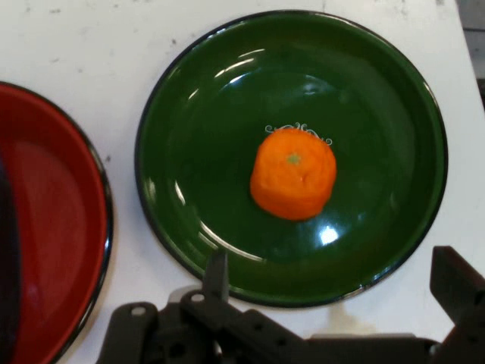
Prompt: If the camera swivels sideways, in which direction, right or left, is the red plate at pixel (53, 228) lost before it is ever centred?
Response: right

Prompt: Suppose the orange fruit at pixel (293, 173) gets the label 'larger item' and the green plate at pixel (198, 129) gets 'smaller item'. Is that labeling mistaken?
Response: yes

Prompt: If a robot planned a grasp for the orange fruit at pixel (293, 173) assuming it was the size of the green plate at pixel (198, 129), would it underestimate or overestimate the object's width?
Response: overestimate

